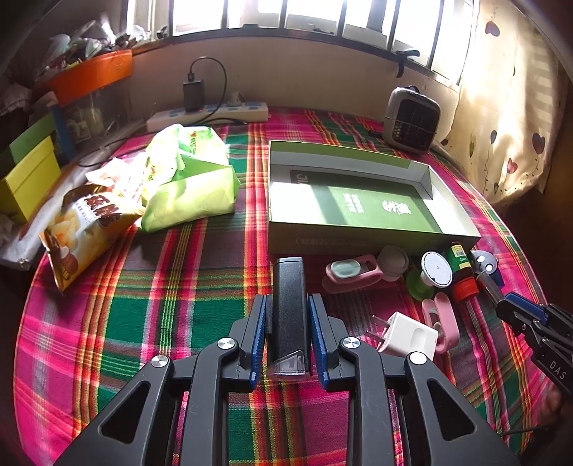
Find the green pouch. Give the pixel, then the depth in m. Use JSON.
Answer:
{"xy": [186, 186], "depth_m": 0.167}

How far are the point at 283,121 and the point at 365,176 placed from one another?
232mm

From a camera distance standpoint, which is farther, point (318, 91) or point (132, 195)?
point (318, 91)

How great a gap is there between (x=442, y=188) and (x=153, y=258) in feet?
1.165

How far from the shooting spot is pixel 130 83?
356 millimetres

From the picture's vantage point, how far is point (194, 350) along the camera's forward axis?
125mm

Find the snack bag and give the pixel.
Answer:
(82, 229)

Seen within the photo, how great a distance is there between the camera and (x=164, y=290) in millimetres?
150

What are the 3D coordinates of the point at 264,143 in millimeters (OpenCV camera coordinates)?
(-32, -157, 318)

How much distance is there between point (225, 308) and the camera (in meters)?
0.147

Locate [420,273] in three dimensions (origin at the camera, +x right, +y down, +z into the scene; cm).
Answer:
(12.4, 2.7, 17.5)

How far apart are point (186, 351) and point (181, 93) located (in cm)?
57.4

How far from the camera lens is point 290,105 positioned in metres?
0.485

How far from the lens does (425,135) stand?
1.140 feet

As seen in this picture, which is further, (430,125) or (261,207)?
(430,125)

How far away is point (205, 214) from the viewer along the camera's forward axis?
0.625 ft

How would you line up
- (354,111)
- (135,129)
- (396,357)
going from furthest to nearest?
(354,111)
(135,129)
(396,357)

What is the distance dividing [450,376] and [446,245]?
0.129 meters

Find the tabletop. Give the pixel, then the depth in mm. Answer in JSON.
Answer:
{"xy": [201, 287], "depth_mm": 156}

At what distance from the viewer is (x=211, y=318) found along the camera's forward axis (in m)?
0.142

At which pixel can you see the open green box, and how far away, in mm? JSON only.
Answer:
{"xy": [358, 240], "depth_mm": 171}
